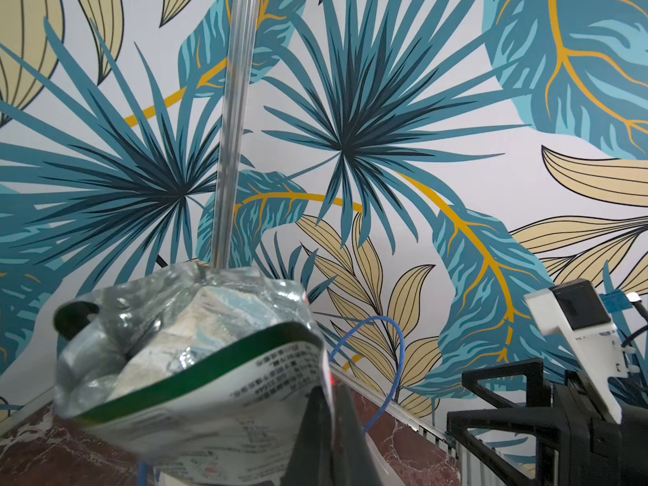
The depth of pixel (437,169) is 0.459 meters.
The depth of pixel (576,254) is 0.418 meters.
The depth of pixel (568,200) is 0.397 meters.
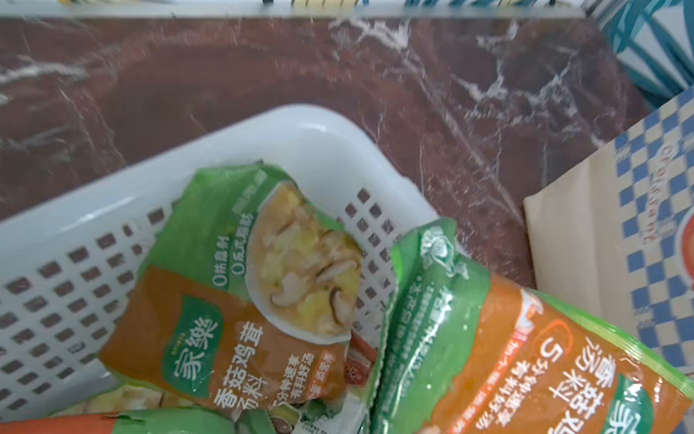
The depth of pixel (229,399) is 0.206 meters.
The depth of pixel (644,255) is 0.243 meters.
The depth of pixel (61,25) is 0.311 meters.
